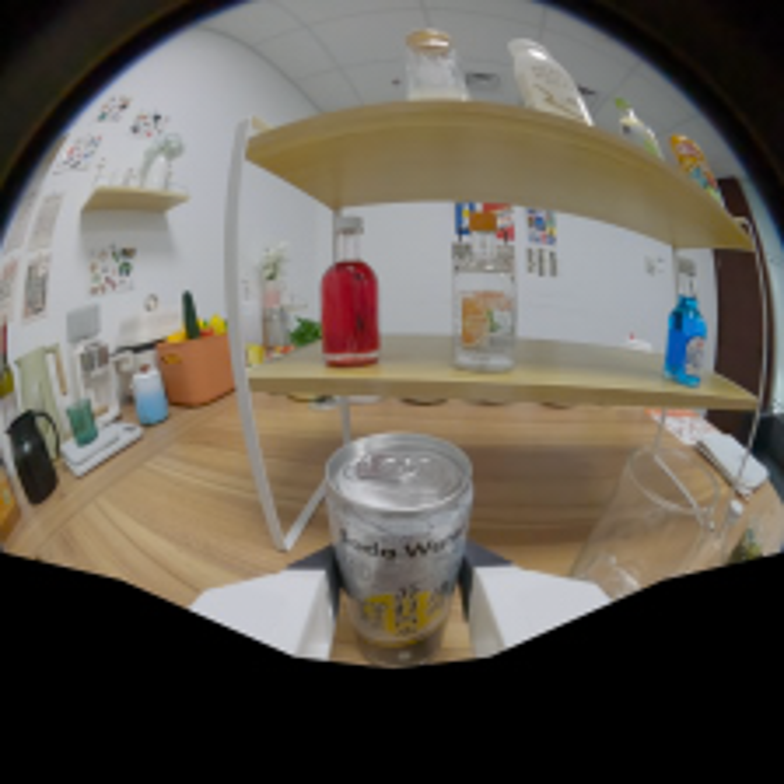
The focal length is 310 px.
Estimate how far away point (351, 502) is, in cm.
8.8
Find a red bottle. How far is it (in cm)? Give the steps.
Pixel: (348, 288)
Edges: (323, 292), (376, 292)
Span in pixels = 376 − 323 = 53 px
Physical span ≈ 3.3 cm
Distance from the camera = focal length × physical span / span in pixels = 310 × 3.3 / 53 = 19.3 cm
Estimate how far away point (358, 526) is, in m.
0.087
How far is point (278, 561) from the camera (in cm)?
22.1
